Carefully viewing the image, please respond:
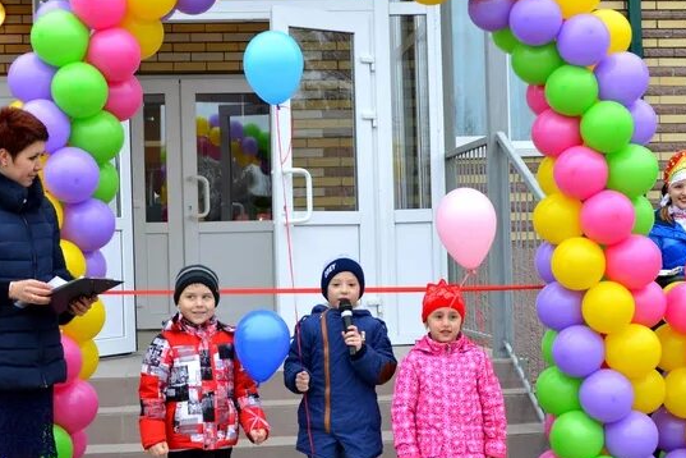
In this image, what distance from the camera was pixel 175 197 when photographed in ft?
34.4

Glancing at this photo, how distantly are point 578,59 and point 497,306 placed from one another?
83.9 inches

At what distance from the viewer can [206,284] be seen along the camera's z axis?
530cm

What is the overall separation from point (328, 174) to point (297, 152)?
0.84 feet

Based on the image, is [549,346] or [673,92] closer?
[549,346]

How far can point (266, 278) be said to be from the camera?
1041 cm

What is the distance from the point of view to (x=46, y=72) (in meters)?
5.72

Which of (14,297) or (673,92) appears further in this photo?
(673,92)

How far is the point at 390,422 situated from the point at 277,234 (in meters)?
1.81

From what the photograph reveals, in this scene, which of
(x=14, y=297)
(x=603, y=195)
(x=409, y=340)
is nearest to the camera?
(x=14, y=297)

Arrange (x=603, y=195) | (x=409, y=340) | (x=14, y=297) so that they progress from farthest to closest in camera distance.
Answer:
(x=409, y=340) > (x=603, y=195) > (x=14, y=297)

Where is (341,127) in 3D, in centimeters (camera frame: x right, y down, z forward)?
(-1, -68, 874)

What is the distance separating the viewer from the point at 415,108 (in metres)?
8.98

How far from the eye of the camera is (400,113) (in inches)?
351

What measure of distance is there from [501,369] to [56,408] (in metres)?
2.75

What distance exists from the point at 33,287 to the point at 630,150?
2724 mm

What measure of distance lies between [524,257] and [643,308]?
1618mm

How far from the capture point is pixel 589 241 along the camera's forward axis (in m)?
5.89

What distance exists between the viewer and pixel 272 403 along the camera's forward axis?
279 inches

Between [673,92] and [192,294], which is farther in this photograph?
[673,92]

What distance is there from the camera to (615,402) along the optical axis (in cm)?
576

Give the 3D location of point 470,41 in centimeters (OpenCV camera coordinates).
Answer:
(98, -144, 1008)

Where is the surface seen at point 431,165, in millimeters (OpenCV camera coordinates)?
(604, -433, 8976)
